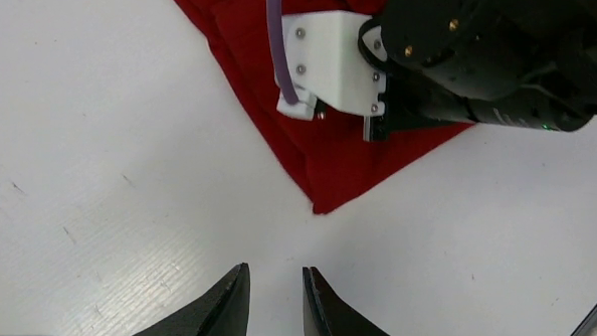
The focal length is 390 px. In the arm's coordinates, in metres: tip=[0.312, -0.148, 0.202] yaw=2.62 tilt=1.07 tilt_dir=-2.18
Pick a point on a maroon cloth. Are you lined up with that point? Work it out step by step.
Maroon cloth: pixel (326, 156)
Spot straight below the gripper: (251, 287)
Gap right in the image ≈ 0.062 m
Gap up in the image ≈ 0.115 m
Image right, in the arm's axes = (cos(yaw), sin(yaw)) = (cos(2.62), sin(2.62)) = (-0.867, 0.498)
Image up, in the arm's axes = (-sin(yaw), cos(yaw)) = (-0.498, -0.867)
Move = gap right × image right + gap up × image up = 0.062 × (-0.867, 0.498) + 0.115 × (-0.498, -0.867) = (-0.111, -0.069) m
Goal = tip + move = (0.312, -0.148) + (-0.111, -0.069) = (0.201, -0.217) m
Length of the move = √((-0.111)² + (-0.069)²) = 0.131 m
Lined up (within 0.02 m)? 0.131 ≥ 0.02, so no
